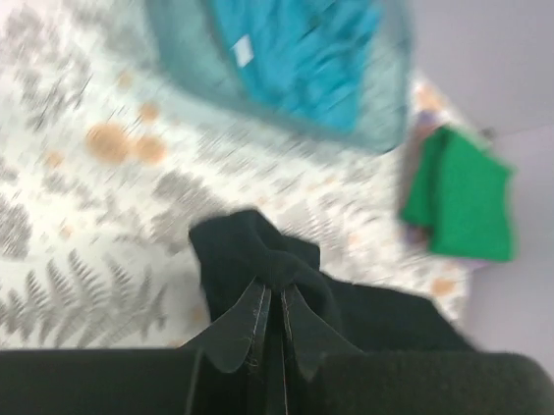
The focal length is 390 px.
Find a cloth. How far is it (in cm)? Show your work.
Position in the image: (458, 195)
Opposite edges: (454, 256), (468, 140)
Apparent size = sqrt((468 - 454)^2 + (256 - 140)^2) = 117 px
Actual size ≈ 19.3 cm
Distance = focal length * actual size / apparent size = 390 * 19.3 / 117 = 64.3 cm
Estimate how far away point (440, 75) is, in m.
0.738
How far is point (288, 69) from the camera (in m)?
0.484
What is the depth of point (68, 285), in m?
0.350
